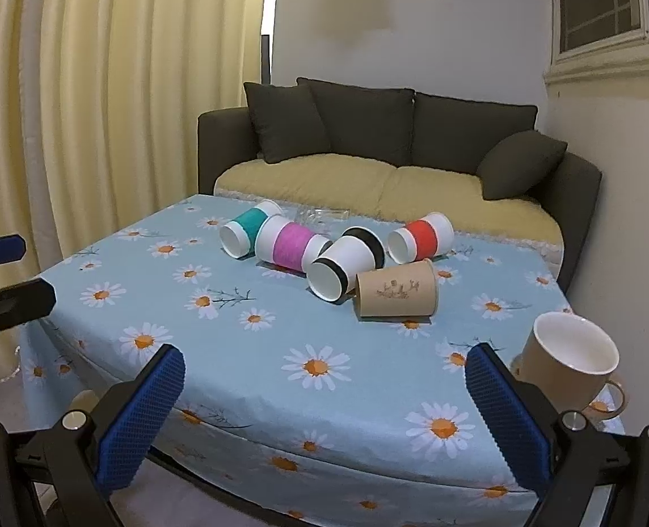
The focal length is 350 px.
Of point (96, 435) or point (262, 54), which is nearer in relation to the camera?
point (96, 435)

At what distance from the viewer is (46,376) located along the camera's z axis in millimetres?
421

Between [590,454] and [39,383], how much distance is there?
65.3 cm

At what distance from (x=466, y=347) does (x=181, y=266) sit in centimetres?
40.2

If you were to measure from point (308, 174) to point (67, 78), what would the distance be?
0.845 m

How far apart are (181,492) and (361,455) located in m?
0.501

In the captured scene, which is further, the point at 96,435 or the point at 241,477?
the point at 241,477

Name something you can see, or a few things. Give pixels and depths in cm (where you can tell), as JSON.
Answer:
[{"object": "upright beige ceramic mug", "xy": [573, 367]}, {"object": "brown kraft paper cup", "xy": [396, 297], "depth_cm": 37.8}]

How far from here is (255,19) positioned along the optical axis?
150.9 centimetres

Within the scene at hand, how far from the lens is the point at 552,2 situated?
3.259 feet

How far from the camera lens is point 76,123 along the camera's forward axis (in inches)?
30.64

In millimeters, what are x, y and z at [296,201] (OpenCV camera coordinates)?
(-86, -194, 1072)

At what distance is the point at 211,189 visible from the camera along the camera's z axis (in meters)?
1.168

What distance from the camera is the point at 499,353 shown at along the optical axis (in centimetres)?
34.9

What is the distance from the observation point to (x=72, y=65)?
2.235 ft

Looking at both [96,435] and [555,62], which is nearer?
[96,435]

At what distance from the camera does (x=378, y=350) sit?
355mm

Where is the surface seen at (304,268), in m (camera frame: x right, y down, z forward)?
(-0.027, 0.007, 0.470)
